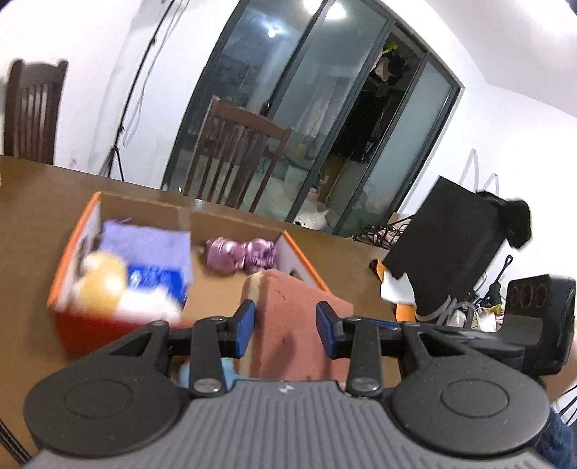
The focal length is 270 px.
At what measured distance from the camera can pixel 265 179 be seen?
1251mm

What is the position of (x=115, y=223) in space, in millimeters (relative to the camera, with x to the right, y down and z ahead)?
(-234, -24, 313)

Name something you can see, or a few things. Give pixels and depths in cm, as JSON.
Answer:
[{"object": "black monitor", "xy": [447, 245], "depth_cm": 58.8}, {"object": "lilac cloth", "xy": [144, 245], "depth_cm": 33.2}, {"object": "reddish-brown sponge block", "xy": [289, 307], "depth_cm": 15.5}, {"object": "pink-purple plush toy", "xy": [238, 254], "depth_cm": 40.7}, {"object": "open cardboard box", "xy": [303, 260], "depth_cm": 42.1}]

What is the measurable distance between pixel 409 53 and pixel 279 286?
2950 mm

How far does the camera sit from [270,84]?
1770 mm

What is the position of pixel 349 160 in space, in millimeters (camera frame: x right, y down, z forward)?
(724, -942, 2988)

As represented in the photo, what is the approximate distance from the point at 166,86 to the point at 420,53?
228.7 centimetres

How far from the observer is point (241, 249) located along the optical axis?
1.365ft

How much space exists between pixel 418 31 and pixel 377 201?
71.72 inches

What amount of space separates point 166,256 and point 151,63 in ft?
5.24

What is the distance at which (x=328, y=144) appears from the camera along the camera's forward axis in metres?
2.14

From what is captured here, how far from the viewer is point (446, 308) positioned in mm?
523

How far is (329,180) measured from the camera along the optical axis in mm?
3128

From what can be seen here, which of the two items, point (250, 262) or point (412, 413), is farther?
point (250, 262)

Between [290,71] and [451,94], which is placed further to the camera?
[451,94]

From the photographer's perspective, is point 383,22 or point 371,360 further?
point 383,22

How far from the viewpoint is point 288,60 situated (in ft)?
5.55

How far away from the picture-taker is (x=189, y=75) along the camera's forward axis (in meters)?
1.42
